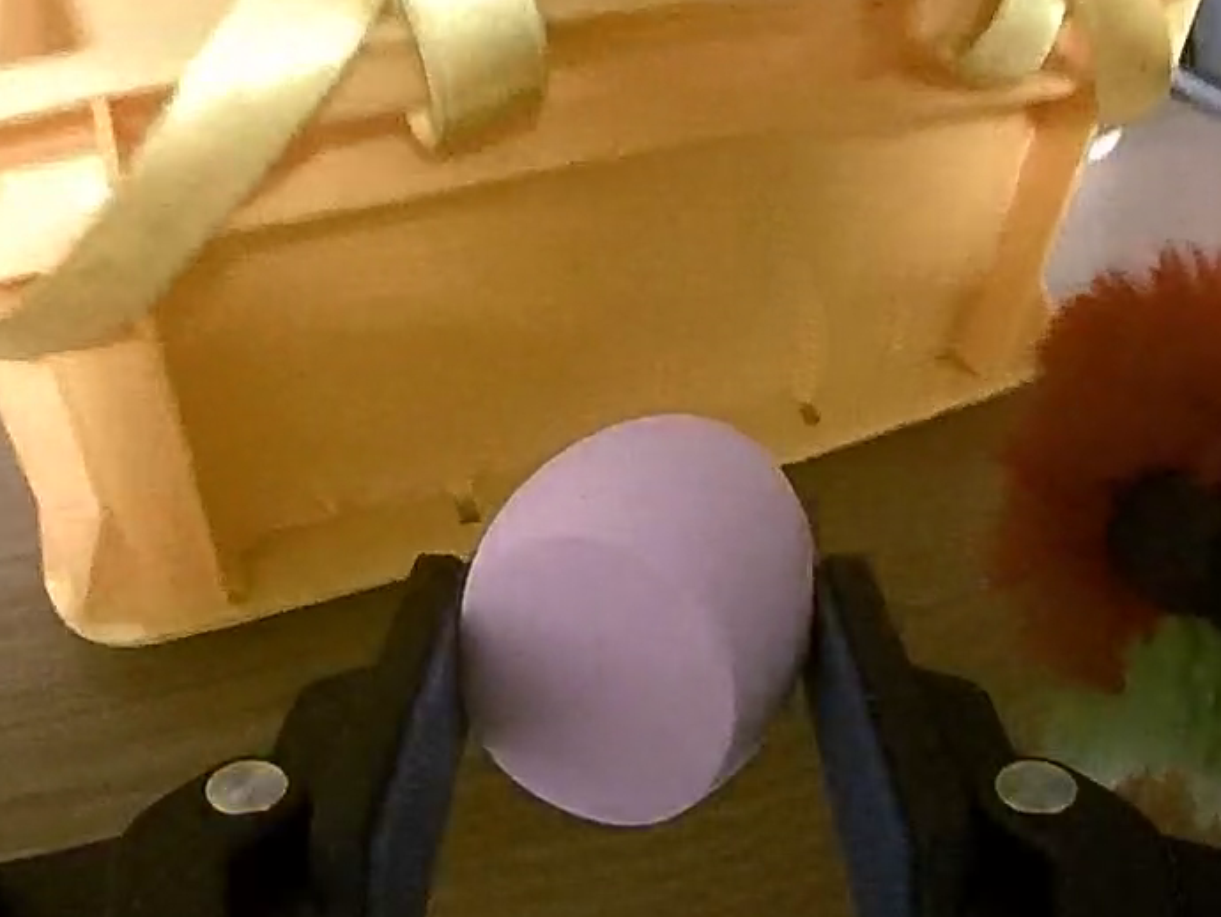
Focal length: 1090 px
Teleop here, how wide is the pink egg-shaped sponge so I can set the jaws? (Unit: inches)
1.3
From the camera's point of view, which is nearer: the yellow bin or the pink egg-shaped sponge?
pink egg-shaped sponge
